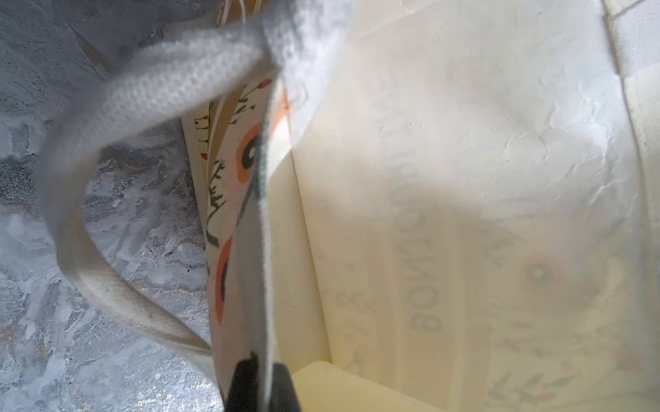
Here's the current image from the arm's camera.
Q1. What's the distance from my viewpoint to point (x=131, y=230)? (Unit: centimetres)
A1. Somewhere near 28.3cm.

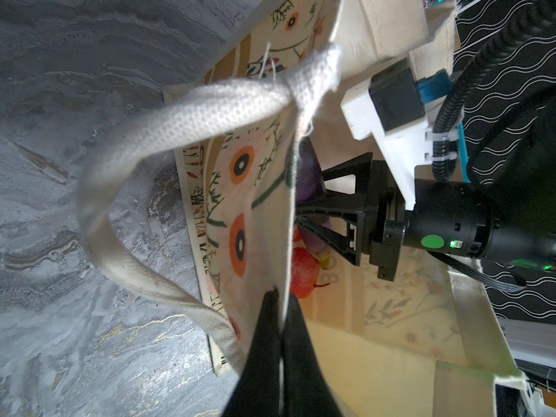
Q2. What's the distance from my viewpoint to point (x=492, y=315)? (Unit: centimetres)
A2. Somewhere near 19.4cm.

